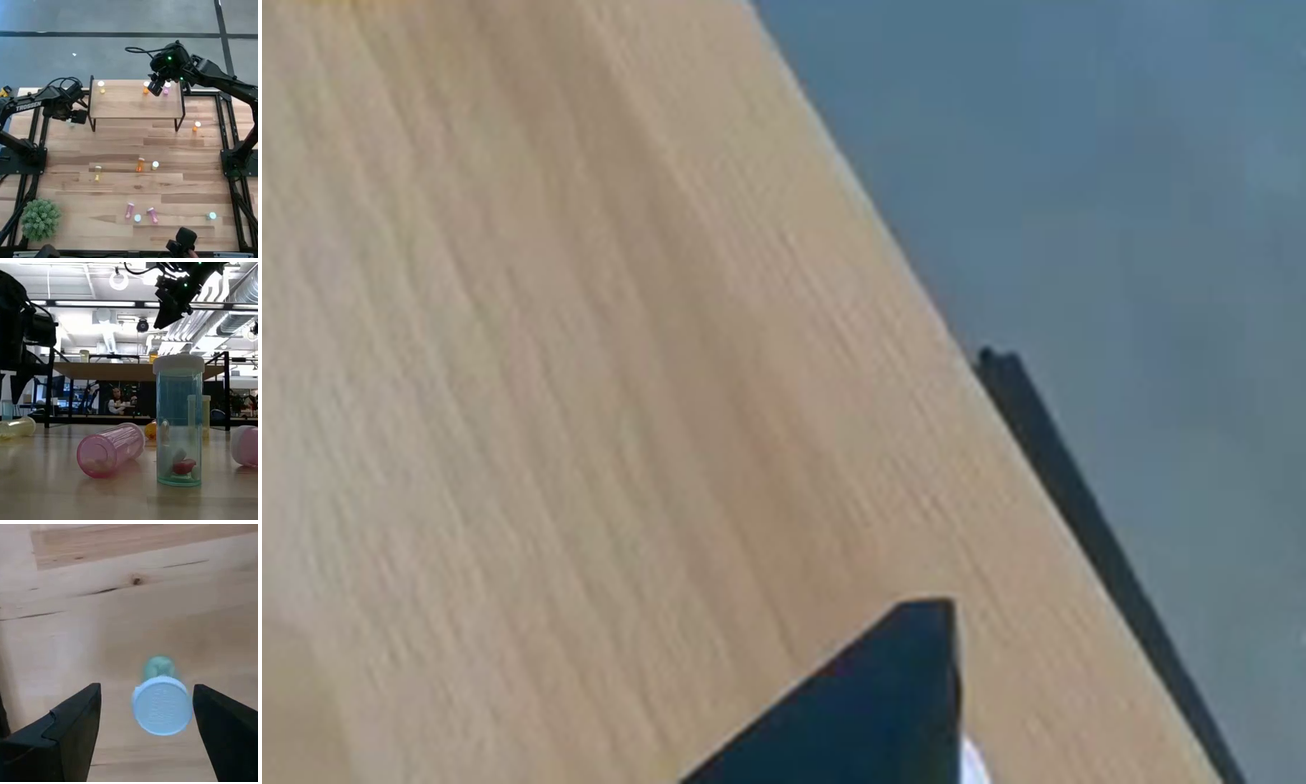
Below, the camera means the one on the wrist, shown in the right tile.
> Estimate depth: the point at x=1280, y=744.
Roughly 127.8 cm.
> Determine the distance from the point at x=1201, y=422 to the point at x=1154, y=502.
Roughly 10.4 cm.
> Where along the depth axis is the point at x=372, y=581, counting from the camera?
Roughly 24.3 cm.
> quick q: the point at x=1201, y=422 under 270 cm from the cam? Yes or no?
Yes.
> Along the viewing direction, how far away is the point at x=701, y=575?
Roughly 24.9 cm.
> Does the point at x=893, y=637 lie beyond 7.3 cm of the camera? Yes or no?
Yes.
